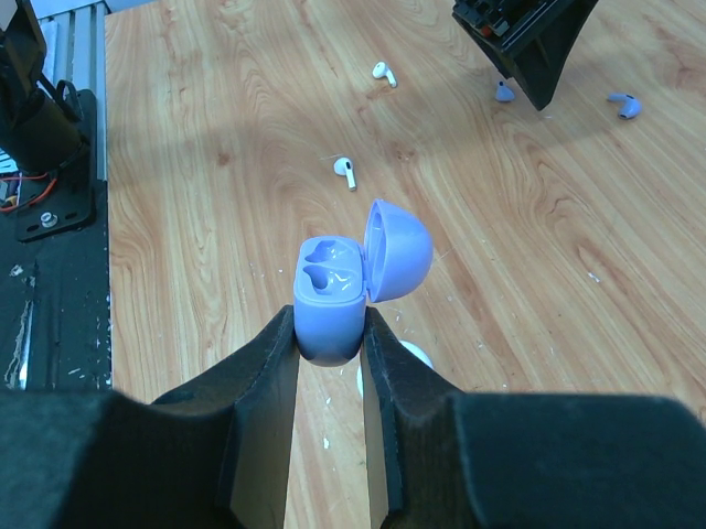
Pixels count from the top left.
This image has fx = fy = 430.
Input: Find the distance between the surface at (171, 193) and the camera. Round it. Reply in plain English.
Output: The range from the camera to the surface at (171, 193) is 0.40 m.
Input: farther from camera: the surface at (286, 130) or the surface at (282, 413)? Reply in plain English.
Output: Of the surface at (286, 130) and the surface at (282, 413), the camera is farther from the surface at (286, 130).
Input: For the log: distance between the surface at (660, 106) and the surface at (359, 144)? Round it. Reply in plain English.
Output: distance from the surface at (660, 106) to the surface at (359, 144) is roughly 0.27 m
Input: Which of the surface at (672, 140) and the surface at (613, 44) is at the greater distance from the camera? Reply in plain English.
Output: Between the surface at (672, 140) and the surface at (613, 44), the one lying at greater depth is the surface at (613, 44).
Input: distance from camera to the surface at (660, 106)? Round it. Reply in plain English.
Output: Looking through the camera, the surface at (660, 106) is about 0.38 m away.
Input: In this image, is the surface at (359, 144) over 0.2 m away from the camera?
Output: yes
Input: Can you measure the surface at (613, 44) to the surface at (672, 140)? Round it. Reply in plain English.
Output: Between the surface at (613, 44) and the surface at (672, 140), the distance is 0.14 m.
